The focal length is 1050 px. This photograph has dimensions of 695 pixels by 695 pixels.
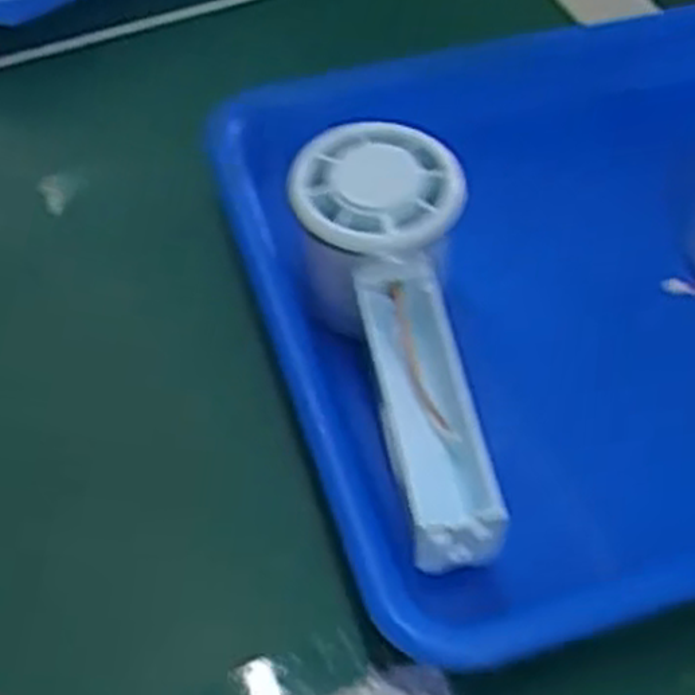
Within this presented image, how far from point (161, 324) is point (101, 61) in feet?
0.410

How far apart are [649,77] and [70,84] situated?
26.5cm

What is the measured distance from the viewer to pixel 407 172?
360 millimetres

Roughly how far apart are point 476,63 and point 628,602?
242 mm

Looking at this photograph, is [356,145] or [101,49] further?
[101,49]

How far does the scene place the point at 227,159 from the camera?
1.386 ft

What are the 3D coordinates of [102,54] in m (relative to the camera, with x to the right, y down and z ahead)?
(-0.113, -0.136, 0.496)

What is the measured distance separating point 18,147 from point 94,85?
0.050 m

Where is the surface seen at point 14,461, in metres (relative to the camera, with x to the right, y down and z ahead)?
(-0.171, 0.059, 0.544)

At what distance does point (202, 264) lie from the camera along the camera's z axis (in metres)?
0.472

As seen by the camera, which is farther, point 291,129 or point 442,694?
point 291,129

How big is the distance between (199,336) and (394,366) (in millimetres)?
146

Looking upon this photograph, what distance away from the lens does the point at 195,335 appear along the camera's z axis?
19.24 inches

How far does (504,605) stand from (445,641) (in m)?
0.023

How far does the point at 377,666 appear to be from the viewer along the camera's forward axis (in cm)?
31.9

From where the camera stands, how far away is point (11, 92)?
0.481 m

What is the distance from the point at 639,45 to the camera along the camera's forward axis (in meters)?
0.469

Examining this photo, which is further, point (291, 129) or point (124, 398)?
point (124, 398)

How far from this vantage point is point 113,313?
19.94 inches

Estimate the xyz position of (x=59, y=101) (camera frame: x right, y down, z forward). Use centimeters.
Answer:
(-13.0, -11.1, 48.5)

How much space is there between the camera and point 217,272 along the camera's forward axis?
465 millimetres

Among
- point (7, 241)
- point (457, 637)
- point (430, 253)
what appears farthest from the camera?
point (7, 241)

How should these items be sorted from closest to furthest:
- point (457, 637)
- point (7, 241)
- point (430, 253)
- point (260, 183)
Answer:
point (457, 637)
point (430, 253)
point (260, 183)
point (7, 241)
